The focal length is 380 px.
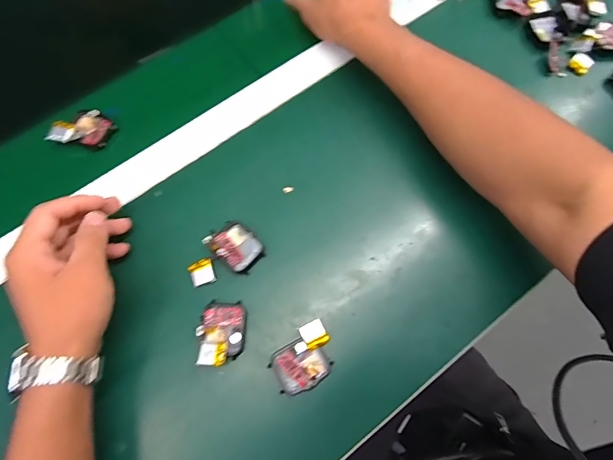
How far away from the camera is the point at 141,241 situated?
0.354 meters

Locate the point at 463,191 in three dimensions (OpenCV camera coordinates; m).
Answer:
(0.145, -0.036, 0.352)

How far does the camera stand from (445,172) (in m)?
0.360

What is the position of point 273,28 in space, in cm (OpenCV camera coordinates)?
(-3.7, -22.5, 42.6)

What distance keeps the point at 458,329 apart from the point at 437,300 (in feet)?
0.099

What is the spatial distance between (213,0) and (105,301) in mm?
732

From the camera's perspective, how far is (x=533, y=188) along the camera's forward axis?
295 millimetres

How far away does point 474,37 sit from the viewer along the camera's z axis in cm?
44.2

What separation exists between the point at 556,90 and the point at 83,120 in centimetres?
50.2

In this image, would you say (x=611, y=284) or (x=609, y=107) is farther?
(x=609, y=107)

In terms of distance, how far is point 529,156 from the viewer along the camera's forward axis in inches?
11.50

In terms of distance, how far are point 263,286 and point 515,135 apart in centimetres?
24.3

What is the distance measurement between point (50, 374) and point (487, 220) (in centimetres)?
36.1

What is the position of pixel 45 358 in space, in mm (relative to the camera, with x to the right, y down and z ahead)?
(-177, 87, 259)

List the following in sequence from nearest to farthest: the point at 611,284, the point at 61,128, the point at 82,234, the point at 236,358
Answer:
the point at 611,284 < the point at 82,234 < the point at 236,358 < the point at 61,128

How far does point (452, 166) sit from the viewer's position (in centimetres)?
35.1

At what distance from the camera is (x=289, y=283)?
0.348 m

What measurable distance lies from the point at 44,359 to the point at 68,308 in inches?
1.40

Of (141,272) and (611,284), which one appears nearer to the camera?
(611,284)

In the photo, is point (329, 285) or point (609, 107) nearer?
point (329, 285)

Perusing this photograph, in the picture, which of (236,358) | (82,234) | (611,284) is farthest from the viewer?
(236,358)

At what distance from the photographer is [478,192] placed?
0.340 m

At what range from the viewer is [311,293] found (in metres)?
0.345
